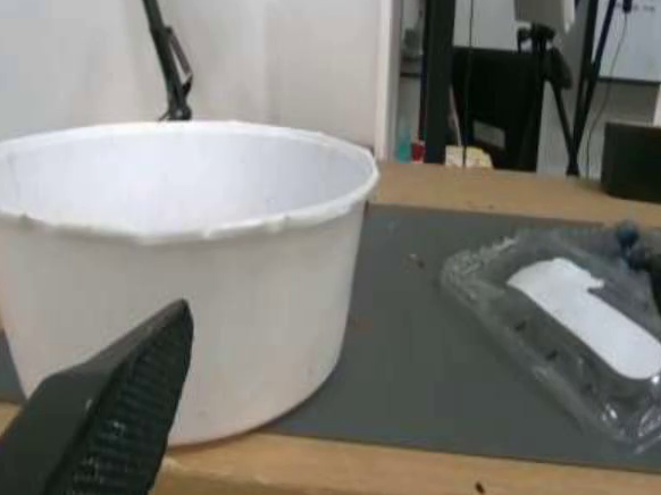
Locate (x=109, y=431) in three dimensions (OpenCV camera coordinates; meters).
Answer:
(-0.034, 0.021, 0.087)

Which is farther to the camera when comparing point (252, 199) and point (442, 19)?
point (442, 19)

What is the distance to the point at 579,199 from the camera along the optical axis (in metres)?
0.716

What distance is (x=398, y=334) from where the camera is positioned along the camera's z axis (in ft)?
1.232

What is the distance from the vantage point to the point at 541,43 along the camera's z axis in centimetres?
178.6

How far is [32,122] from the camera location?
0.952 metres

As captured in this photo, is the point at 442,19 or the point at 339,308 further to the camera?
the point at 442,19

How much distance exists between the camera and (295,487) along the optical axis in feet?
0.832

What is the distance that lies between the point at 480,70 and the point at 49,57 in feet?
6.800

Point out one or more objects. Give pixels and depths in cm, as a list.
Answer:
- big white bowl [168,258]: 23.2 cm

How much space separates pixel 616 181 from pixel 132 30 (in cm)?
74.8

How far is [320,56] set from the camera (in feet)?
2.704

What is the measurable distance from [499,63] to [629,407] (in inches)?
94.73

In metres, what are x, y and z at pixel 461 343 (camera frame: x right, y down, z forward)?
(0.089, 0.049, 0.367)

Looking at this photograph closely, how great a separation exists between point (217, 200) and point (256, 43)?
1.609 ft

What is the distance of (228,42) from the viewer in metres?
0.881

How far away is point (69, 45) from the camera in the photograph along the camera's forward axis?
91.5 cm

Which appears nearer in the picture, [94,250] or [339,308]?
[94,250]
